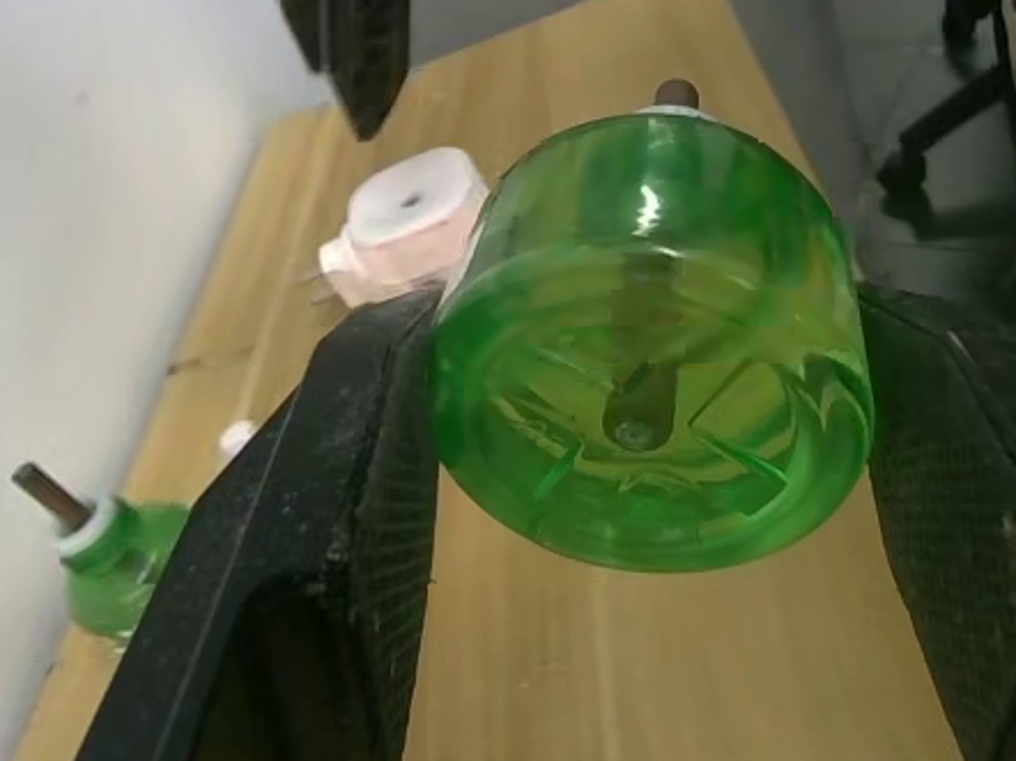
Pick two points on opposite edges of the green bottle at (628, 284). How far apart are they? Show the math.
True size ≈ 4.8 cm
Endpoints: (595, 120), (686, 571)
Size in pixels = sqrt((686 - 595)^2 + (571 - 120)^2) = 460 px
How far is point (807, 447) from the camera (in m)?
0.085
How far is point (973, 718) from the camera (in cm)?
6.7
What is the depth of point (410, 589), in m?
0.076
